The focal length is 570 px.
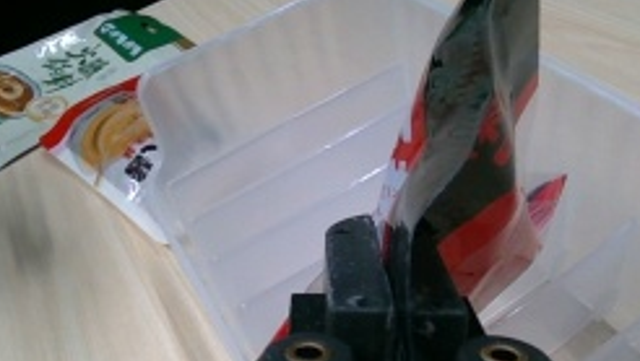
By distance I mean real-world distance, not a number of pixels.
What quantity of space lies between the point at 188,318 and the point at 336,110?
0.121m

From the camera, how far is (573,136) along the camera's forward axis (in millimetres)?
201

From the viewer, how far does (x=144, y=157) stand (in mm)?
339

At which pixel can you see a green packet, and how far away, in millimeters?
(58, 63), 459 millimeters

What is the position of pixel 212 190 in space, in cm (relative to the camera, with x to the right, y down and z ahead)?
(-4.8, 0.5, 25.0)

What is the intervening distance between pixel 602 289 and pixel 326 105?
0.137 meters

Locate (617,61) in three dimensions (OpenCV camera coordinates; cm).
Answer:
(17.7, -7.1, 34.1)

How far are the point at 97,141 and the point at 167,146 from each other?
0.392 ft

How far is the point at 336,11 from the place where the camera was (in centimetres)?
28.0

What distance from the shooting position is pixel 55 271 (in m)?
0.306

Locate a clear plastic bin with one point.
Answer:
[274, 131]

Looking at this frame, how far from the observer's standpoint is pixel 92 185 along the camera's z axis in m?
0.352

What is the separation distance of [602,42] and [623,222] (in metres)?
0.201

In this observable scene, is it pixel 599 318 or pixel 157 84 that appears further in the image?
pixel 157 84

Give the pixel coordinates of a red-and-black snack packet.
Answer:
(469, 105)

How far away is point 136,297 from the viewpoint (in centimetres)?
28.2

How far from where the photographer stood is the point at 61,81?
17.46 inches

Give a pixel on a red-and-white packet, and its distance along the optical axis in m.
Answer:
(107, 136), 0.363 m

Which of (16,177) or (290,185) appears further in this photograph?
(16,177)

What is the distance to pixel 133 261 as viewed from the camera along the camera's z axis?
0.984 feet
